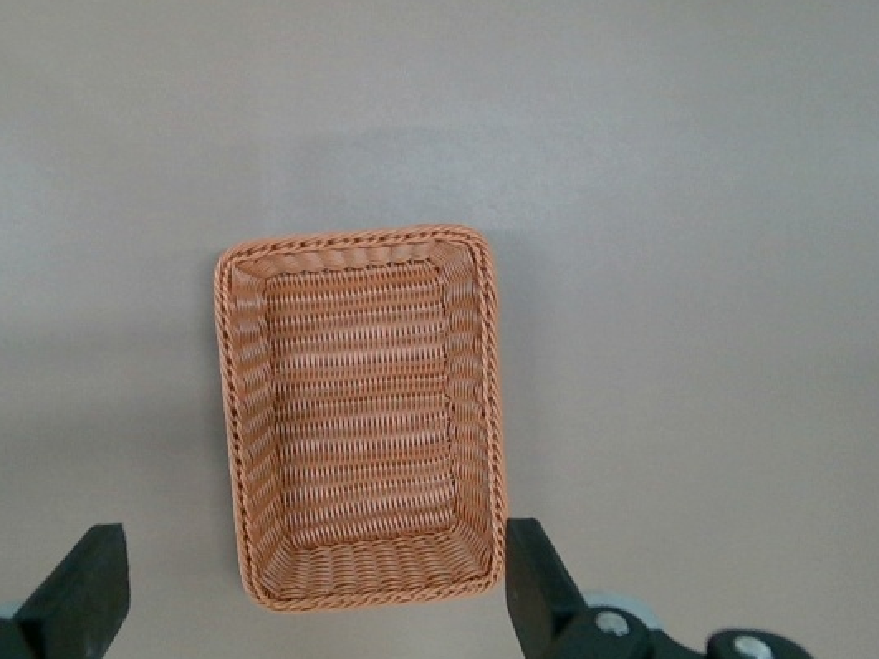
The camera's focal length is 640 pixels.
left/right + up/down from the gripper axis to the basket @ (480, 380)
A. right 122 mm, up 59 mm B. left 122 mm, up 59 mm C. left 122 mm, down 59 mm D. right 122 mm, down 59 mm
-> D. right 122 mm, down 59 mm
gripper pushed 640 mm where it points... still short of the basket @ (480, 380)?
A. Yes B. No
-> B. No
